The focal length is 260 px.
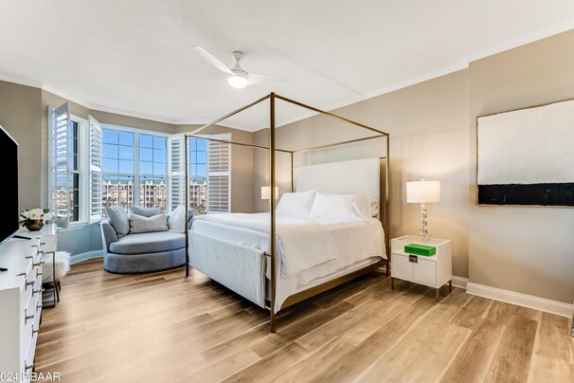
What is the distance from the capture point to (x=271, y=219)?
2221 mm

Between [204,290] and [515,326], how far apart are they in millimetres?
3119

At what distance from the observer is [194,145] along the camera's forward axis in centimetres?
581

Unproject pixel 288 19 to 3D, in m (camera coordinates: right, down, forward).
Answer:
(0.01, -1.52, 2.31)

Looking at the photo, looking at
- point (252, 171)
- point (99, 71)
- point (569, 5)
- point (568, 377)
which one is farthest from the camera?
point (252, 171)

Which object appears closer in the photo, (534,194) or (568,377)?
(568,377)

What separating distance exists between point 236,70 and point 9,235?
243 cm

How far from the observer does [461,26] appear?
8.00 feet

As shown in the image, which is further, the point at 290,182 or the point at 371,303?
the point at 290,182

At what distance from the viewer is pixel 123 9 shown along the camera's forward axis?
2.20 metres

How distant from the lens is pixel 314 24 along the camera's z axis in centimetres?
239

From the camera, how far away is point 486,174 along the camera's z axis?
9.40 feet

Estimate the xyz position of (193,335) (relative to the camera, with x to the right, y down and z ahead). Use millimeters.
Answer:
(-775, 1194, 2153)

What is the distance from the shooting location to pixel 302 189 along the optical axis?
4.92 meters

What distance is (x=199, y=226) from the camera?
354 centimetres

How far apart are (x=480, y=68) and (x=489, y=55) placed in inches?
5.5

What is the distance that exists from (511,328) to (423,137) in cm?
227

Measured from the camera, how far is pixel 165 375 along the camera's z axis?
1.68 m

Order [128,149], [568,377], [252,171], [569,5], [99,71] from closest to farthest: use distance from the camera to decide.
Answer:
[568,377] → [569,5] → [99,71] → [128,149] → [252,171]

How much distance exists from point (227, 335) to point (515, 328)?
246 centimetres

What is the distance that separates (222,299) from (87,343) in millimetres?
1200

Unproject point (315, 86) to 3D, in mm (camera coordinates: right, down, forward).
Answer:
(424, -1527, 3810)

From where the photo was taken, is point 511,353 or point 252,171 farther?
point 252,171
